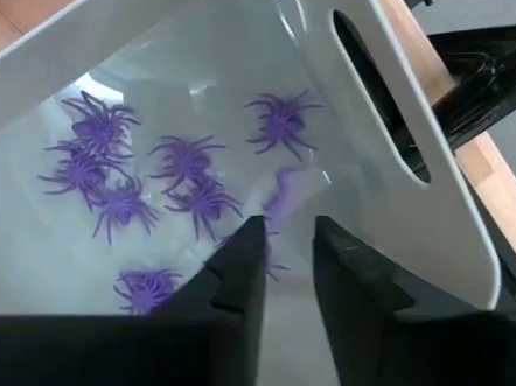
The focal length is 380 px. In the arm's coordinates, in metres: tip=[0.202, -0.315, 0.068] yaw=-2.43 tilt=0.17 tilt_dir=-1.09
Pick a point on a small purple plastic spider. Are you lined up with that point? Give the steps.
Small purple plastic spider: pixel (281, 118)
Going straight down, the gripper lands at: (277, 189)
Offset right in the image ≈ 0.001 m
Offset up in the image ≈ 0.032 m
Image right, in the arm's axes = (cos(yaw), sin(yaw)) = (cos(-2.43), sin(-2.43)) = (-0.757, -0.653)
Image up, in the arm's axes = (-sin(yaw), cos(yaw)) = (0.653, -0.757)
Move = offset right × image right + offset up × image up = 0.001 × (-0.757, -0.653) + 0.032 × (0.653, -0.757) = (0.020, -0.025) m
New position = tip + move = (0.202, -0.315) + (0.020, -0.025) = (0.222, -0.340) m
Distance to move = √(0.020² + (-0.025)²) = 0.032 m
Lined up (within 0.02 m)? 0.032 ≥ 0.02, so no
